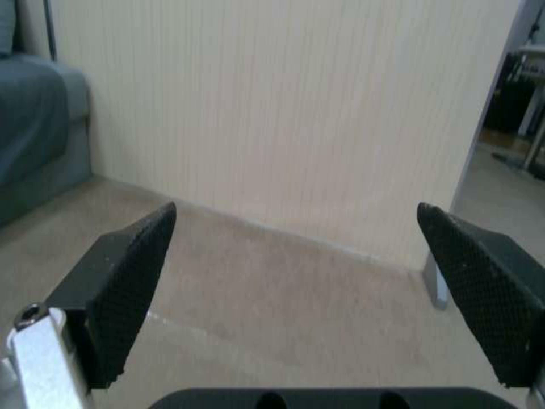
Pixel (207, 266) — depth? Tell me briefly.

It's roughly 77.3 cm from the lens.

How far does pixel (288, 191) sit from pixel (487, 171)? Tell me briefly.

The distance is about 224.2 cm.

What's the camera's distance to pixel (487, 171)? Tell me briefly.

Estimated at 230.7 cm.

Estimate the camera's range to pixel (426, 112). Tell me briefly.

About 75.9 cm.

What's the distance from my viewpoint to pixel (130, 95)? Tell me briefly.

Roughly 91.8 cm from the viewpoint.

